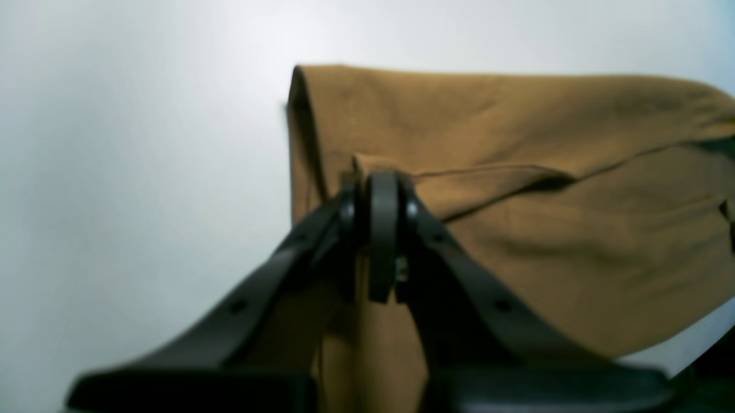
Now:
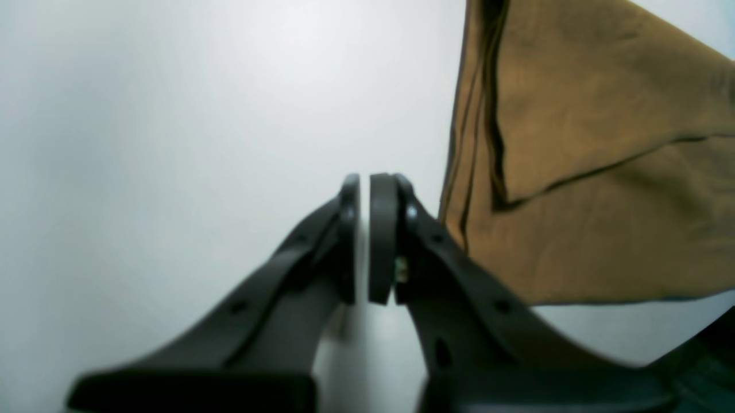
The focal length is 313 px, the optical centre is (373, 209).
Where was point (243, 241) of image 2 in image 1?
[207, 282]
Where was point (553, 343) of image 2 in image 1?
on the gripper
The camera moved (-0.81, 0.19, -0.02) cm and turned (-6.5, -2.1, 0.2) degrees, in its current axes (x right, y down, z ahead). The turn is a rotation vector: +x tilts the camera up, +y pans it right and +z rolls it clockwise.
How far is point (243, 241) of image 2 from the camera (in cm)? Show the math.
Same point in image 1: (207, 282)
Lens distortion: small
With the camera's turn undone = (207, 282) rotated by (6.5, 2.1, -0.2) degrees = (225, 245)
Disparity in x = 225 − 243 = -18 px
Pixels from centre = 225 − 373 = -148 px
Depth = (focal length × move right − pixels from centre × move ahead) ÷ disparity = (313 × (-0.81) − (-148) × (-0.02)) ÷ (-18) = (-253.53 − 2.96) ÷ (-18) = -256.49 ÷ (-18) = 14.2 cm
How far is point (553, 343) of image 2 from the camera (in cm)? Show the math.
Same point in image 1: it moves with the camera, so can't triangulate
Estimated depth ≈ 5.4 cm
